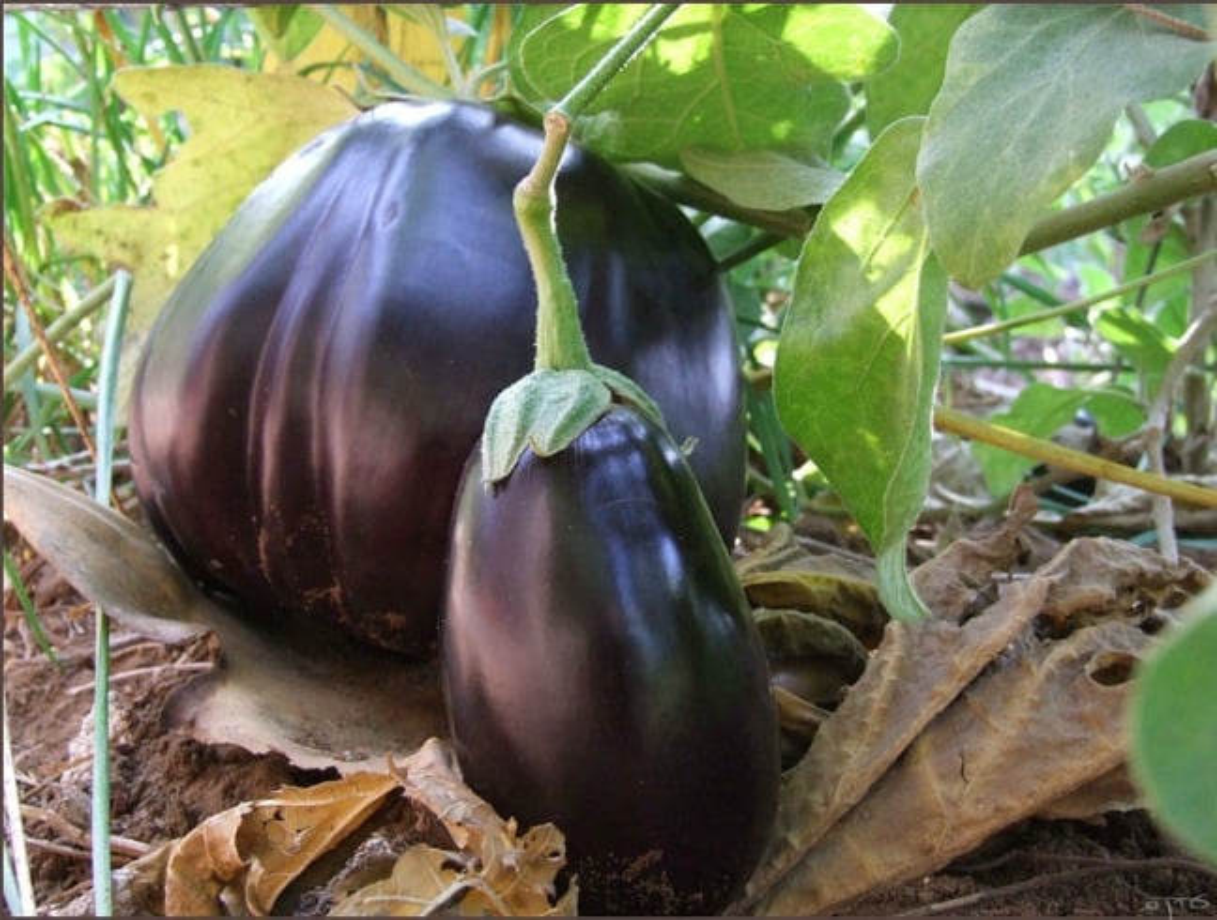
**Question:** Say which is nearer to the lens: the yellowing leaf at (198, 169) or the large eggplant at (400, 361).
**Answer:** large eggplant

**Question:** Please give distance of the green leaf at (868, 348) from the small eggplant at (611, 669). Report lengths in centimetres. Number only.
**Answer:** 13.2

**Question:** In this image, which is closer: the plant stem at (1069, 459) or the green leaf at (868, 348)?
**Answer:** green leaf

**Question:** Point (477, 291) further away than point (620, 560)?
**Answer:** yes

**Question:** Along the viewing direction, how far away is the small eggplant at (611, 669) in centimetres? Number only.
**Answer:** 50.0

**Question:** Give me the depth of the dried brown leaf at (977, 768). Report lengths in centimetres. Number only.
**Answer:** 53.7

